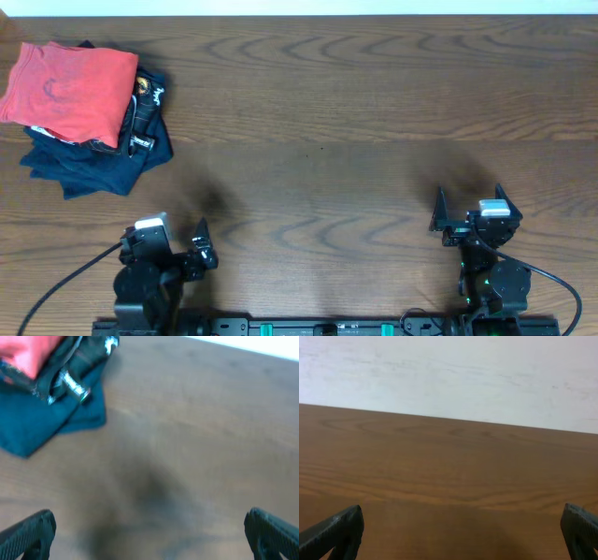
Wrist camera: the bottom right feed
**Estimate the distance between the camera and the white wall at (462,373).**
The white wall at (462,373) appears at a camera distance of 53.6 cm.

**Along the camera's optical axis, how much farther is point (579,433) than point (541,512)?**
Compared with point (541,512), point (579,433) is farther from the lens by 28.0 cm.

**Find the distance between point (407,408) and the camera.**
Along the camera's viewing axis, point (407,408) is 59.5 cm out.

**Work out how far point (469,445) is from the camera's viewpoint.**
The camera is separated from point (469,445) by 48.5 cm.

